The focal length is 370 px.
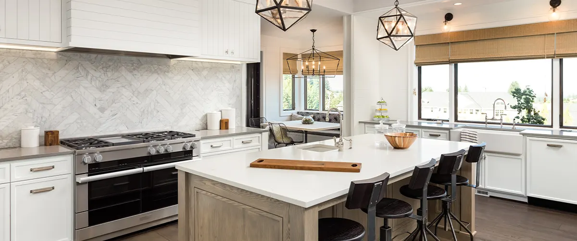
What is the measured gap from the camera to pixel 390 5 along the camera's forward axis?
222 inches

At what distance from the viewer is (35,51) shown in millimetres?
3477

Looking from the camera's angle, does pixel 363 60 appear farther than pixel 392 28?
Yes

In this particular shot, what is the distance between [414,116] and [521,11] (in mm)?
2209

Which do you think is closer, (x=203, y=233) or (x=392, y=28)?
(x=203, y=233)

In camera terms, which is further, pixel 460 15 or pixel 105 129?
pixel 460 15

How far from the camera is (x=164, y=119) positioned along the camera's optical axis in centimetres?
449

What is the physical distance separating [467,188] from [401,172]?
149cm

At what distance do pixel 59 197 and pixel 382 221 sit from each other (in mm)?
2739

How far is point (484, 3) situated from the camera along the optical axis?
521cm

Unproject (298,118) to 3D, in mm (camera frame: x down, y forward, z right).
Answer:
(-53, 8930, 251)

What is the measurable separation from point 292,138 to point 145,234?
14.4 feet

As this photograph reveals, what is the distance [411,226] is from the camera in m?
3.51

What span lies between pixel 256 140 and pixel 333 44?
14.7 feet

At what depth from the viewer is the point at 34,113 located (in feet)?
11.5

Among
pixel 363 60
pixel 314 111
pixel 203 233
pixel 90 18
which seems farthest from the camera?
pixel 314 111

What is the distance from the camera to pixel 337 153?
3051mm

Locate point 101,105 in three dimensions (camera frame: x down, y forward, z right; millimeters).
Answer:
(-157, 3939, -2002)

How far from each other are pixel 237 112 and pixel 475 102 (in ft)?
12.1

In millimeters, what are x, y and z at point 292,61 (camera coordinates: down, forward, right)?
(-1437, 8969, 88)

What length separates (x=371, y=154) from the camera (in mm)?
3037

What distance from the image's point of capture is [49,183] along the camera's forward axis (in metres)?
3.03

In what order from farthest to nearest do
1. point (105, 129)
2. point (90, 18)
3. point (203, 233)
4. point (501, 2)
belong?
point (501, 2)
point (105, 129)
point (90, 18)
point (203, 233)
